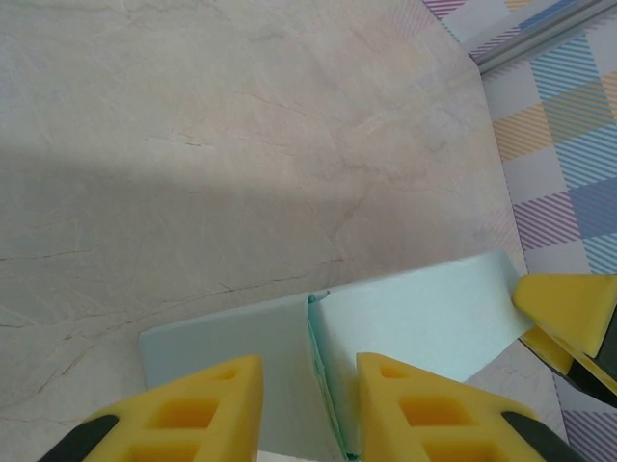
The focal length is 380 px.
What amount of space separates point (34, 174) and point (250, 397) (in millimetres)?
129

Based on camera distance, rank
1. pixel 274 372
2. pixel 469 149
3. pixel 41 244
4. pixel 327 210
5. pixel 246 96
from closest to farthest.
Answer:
1. pixel 274 372
2. pixel 41 244
3. pixel 246 96
4. pixel 327 210
5. pixel 469 149

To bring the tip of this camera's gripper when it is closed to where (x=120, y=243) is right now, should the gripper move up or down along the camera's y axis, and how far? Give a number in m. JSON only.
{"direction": "up", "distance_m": 0.031}

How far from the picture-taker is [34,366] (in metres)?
0.13

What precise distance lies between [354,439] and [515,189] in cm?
73.4

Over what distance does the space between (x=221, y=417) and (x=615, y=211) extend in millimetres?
734

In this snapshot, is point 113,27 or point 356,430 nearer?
point 356,430

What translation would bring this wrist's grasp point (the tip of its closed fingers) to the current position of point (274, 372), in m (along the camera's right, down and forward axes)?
(-0.009, 0.003, 0.008)

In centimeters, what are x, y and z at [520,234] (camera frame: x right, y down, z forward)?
(39.3, 0.4, 68.1)

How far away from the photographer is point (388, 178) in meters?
0.35

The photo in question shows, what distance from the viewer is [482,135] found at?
61.7 centimetres

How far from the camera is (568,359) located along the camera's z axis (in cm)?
21.3

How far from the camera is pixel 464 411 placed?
0.212 ft

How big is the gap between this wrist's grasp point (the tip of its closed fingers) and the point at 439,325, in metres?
0.06

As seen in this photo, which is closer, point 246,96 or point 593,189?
point 246,96

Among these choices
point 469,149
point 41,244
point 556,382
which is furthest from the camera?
point 556,382

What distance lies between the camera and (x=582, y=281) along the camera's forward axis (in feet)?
0.51

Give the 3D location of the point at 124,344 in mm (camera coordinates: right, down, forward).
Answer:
(-73, 46, 153)

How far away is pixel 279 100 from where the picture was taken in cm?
26.3

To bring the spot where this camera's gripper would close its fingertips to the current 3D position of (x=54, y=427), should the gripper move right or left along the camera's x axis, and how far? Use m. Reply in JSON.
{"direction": "left", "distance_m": 0.087}

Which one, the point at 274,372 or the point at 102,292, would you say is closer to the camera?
the point at 274,372

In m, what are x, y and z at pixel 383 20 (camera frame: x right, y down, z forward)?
(0.093, -0.246, 0.436)

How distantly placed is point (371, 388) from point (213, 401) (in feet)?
0.10

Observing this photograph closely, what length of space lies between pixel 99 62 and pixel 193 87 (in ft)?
0.16

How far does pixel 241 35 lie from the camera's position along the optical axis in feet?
0.83

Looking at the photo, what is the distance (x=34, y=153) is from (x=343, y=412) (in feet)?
0.49

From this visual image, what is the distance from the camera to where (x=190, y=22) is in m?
0.22
